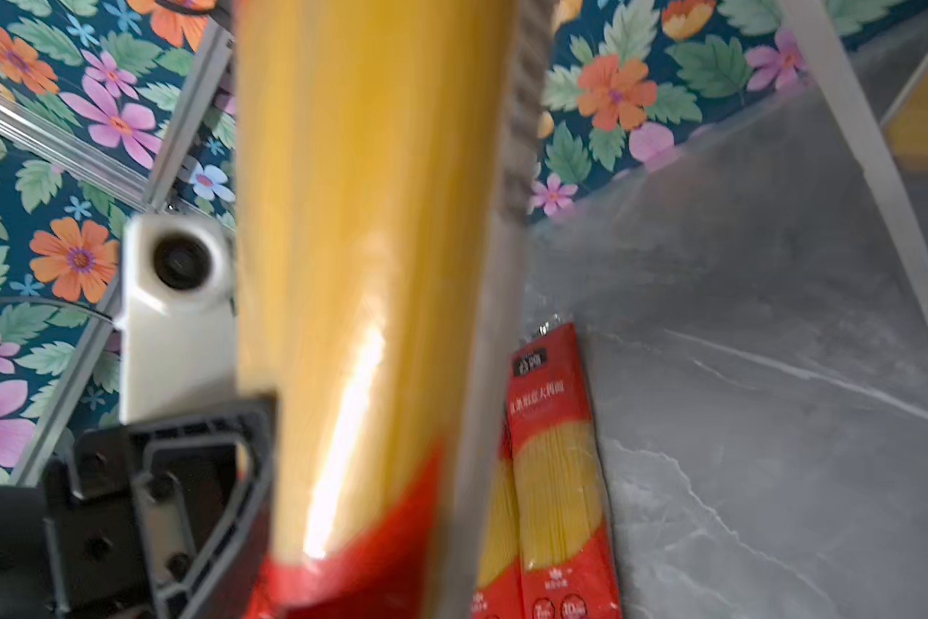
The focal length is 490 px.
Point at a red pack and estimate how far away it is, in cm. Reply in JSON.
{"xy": [562, 493], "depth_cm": 41.1}
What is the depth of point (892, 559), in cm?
26.1
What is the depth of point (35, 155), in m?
0.70
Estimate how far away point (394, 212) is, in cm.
6.4
